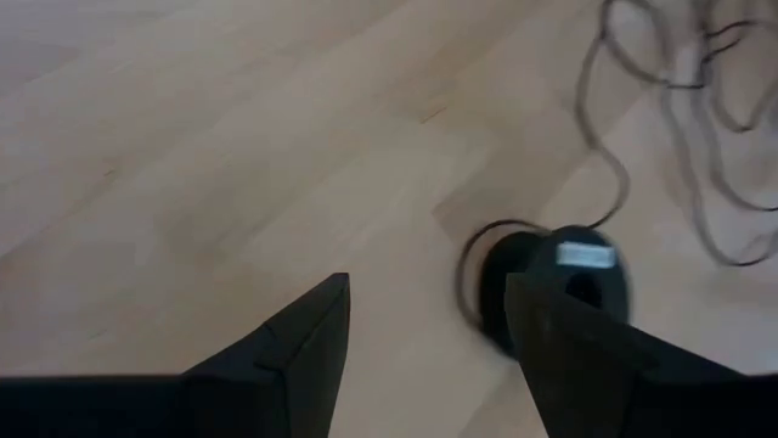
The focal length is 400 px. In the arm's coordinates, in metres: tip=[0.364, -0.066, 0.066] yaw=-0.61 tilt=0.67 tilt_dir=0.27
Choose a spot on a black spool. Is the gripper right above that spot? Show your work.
Black spool: at (571, 259)
Where the gripper would land: (346, 289)
Offset right in the picture ≈ 0.091 m
Offset up in the picture ≈ 0.013 m
Picture right, in the arm's axes = (cos(yaw), sin(yaw)) = (cos(-0.61), sin(-0.61)) = (0.820, -0.573)
Picture up, in the arm's axes = (-sin(yaw), cos(yaw)) = (0.573, 0.820)
Move = offset right × picture right + offset up × picture up = 0.091 × (0.820, -0.573) + 0.013 × (0.573, 0.820) = (0.082, -0.041) m
Goal = tip + move = (0.364, -0.066) + (0.082, -0.041) = (0.446, -0.107) m
Distance to move = √(0.082² + (-0.041)²) = 0.092 m
Lined up (within 0.02 m)? 0.092 ≥ 0.02, so no
